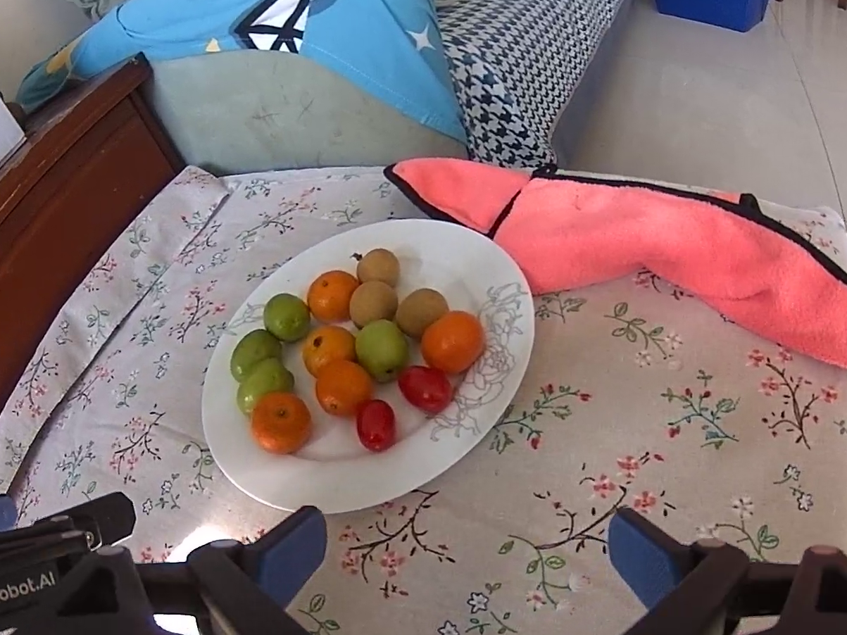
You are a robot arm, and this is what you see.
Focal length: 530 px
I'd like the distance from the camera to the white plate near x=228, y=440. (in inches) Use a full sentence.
The camera is separated from the white plate near x=228, y=440 by 10.8 inches.
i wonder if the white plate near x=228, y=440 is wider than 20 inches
No.
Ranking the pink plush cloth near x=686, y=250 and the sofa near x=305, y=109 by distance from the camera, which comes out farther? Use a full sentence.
Ranking the pink plush cloth near x=686, y=250 and the sofa near x=305, y=109 by depth, the farther comes out as the sofa.
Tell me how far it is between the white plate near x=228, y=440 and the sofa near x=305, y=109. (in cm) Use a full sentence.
As the crow flies, the white plate near x=228, y=440 to the sofa near x=305, y=109 is 30.2 centimeters.
